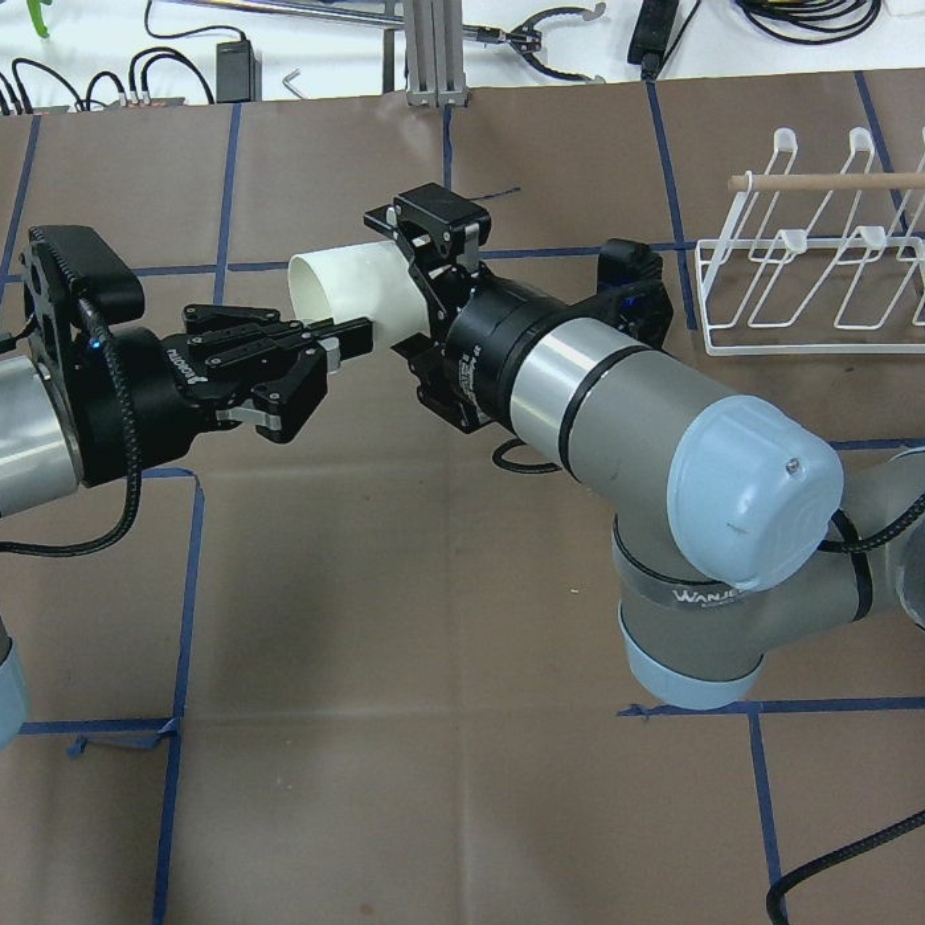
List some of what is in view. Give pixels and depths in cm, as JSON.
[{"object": "aluminium frame post", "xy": [434, 72], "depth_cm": 102.7}, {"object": "coiled black cable", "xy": [799, 21], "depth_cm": 120.6}, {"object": "black power adapter", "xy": [236, 65], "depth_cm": 121.6}]
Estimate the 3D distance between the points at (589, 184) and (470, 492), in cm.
39.1
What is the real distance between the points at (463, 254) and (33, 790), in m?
0.587
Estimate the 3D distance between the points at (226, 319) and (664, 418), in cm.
27.3
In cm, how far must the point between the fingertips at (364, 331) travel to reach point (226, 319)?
8.2
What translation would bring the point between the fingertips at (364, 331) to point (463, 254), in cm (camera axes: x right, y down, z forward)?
5.9, -3.6, -4.5
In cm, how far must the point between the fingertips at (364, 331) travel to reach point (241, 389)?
10.2
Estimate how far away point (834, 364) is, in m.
0.906
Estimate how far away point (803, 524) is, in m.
0.400
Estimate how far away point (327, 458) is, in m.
0.889
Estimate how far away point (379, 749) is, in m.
0.776
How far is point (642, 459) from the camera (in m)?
0.411
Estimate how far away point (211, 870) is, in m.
0.745
